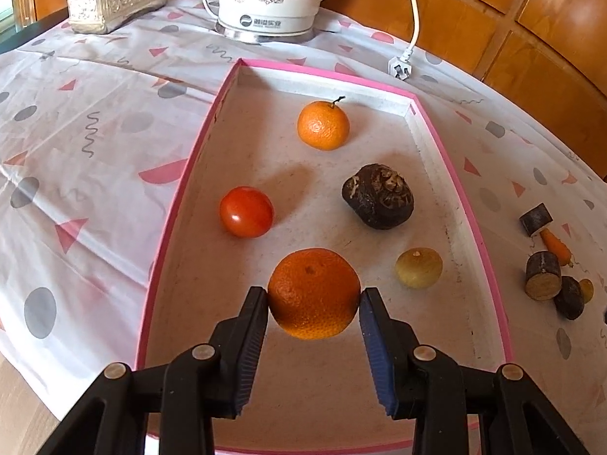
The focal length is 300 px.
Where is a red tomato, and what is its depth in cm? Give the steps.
Location: (245, 207)
Endpoints: (220, 211), (273, 211)
Apparent size = 273 - 220 = 53 px
Physical size: about 2.9 cm
Depth = focal length * physical size / apparent size = 300 * 2.9 / 53 = 16.4 cm
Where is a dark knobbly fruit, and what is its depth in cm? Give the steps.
Location: (378, 194)
Endpoints: (358, 170), (402, 222)
Apparent size = sqrt((402 - 358)^2 + (222 - 170)^2) = 68 px
Physical size: about 4.4 cm
Depth = focal length * physical size / apparent size = 300 * 4.4 / 68 = 19.4 cm
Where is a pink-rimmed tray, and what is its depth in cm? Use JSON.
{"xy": [313, 404], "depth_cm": 12.3}
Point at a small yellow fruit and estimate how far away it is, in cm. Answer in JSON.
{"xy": [419, 267], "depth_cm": 16.2}
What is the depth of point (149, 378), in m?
0.065
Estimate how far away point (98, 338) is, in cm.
11.6
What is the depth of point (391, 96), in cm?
28.4
